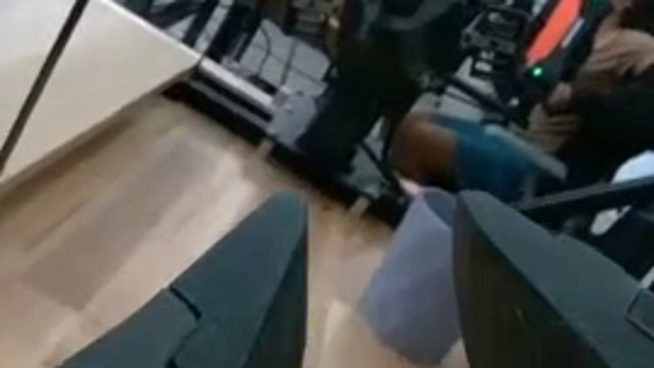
Based on this photo, what's the distance between the spot at [505, 32] and the spot at [13, 199], in mm?

The spot at [505, 32] and the spot at [13, 199] are 383 mm apart.

how far away is the spot at [124, 134] from the camera in this shot
Report lengths in mm.

Along the camera's viewing axis, the spot at [124, 134] is 629 mm out.

Depth estimate for the spot at [185, 161], please. Report lengths in mm.

Looking through the camera, the spot at [185, 161] is about 645 mm away.

Guess how far the spot at [318, 364] is from the lens. Report lengths in mm.

The spot at [318, 364] has a depth from the camera of 493 mm.

which is nearer, the spot at [505, 32] or the spot at [49, 156]

Of the spot at [505, 32] and the spot at [49, 156], nearest the camera position is the spot at [49, 156].

In the actual world, the spot at [255, 144] is how far from the spot at [49, 156], in mm?

The distance separating the spot at [255, 144] and the spot at [49, 156] is roughly 327 mm.

